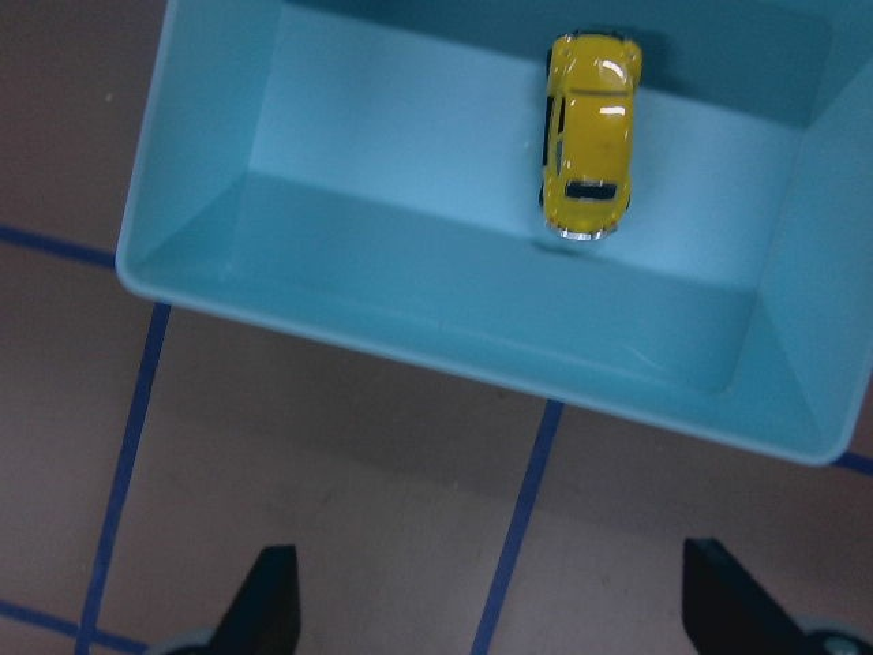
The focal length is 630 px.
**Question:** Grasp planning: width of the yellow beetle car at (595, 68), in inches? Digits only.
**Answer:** 1.8

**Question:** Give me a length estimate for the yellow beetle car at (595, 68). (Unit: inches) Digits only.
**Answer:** 4.2

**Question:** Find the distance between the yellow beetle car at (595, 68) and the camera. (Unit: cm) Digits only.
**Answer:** 32.3

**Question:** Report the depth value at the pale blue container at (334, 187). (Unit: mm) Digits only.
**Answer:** 364

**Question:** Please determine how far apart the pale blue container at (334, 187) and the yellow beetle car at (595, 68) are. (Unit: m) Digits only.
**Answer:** 0.155

